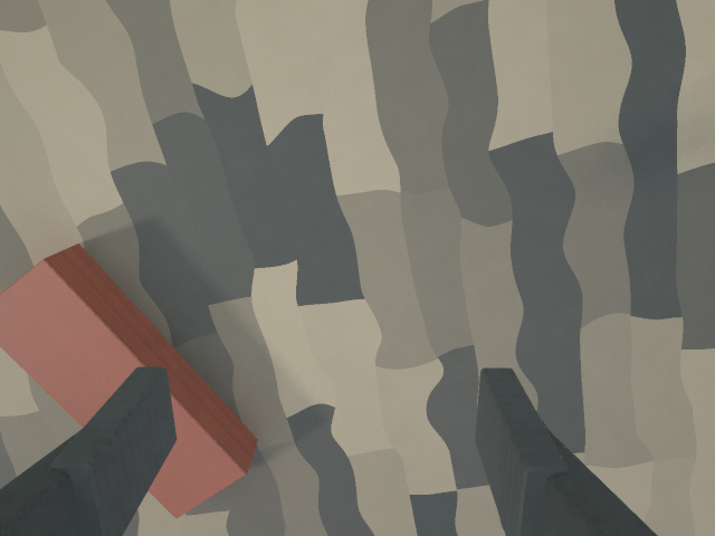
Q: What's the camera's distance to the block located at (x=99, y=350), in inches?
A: Maybe 7.5in.
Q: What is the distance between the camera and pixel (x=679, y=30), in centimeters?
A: I'd say 18.0cm.
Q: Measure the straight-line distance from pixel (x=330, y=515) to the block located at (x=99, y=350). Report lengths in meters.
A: 0.135m or so.
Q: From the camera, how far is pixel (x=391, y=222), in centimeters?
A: Estimated at 20.1cm.
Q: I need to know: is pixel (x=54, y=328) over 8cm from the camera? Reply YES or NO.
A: YES.
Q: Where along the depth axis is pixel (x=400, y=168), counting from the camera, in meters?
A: I'd estimate 0.194m.
